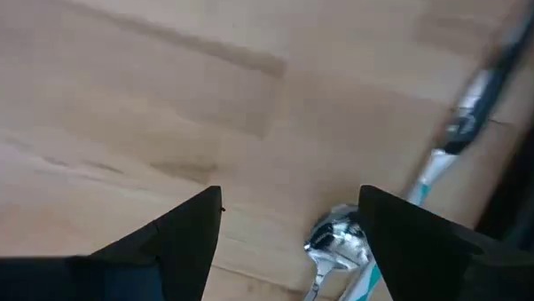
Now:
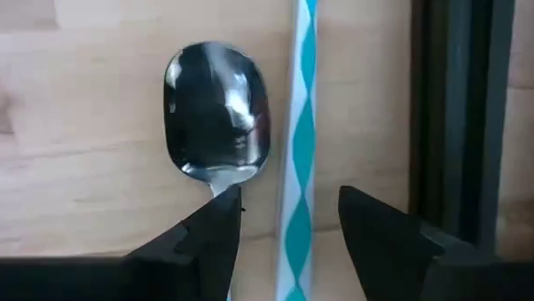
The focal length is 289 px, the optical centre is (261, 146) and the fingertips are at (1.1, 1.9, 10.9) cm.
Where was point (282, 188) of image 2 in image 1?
[352, 286]
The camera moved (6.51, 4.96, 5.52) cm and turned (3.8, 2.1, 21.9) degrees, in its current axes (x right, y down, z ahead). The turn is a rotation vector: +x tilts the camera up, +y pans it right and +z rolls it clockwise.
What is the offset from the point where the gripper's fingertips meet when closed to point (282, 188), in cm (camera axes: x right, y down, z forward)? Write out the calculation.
In image 1: (352, 286)
Lens distortion: small
Without the rotation = (352, 286) rotated by (-3.8, -2.1, -21.9) degrees = (393, 264)
Disparity in x = 393 - 282 = 111 px
Pixels from centre = 393 - 261 = 132 px
Depth = (focal length * move right - pixels from centre * move ahead) / disparity = (289 * 6.51 - 132 * 5.52) / 111 = (1881.39 - 728.64) / 111 = 1152.75 / 111 = 10.4 cm
Right of the camera = (x - centre x) * depth / focal length = (282 - 261) * 10.4 / 289 = 0.8 cm
Down from the camera = (y - centre y) * depth / focal length = (188 - 146) * 10.4 / 289 = 1.5 cm
Offset = (right, down, depth) - fingertips = (0.8, 1.5, 10.4) - (1.1, 1.9, 10.9) = (-0.3, -0.4, -0.5) cm
Would closing now pinch that exact spot? yes
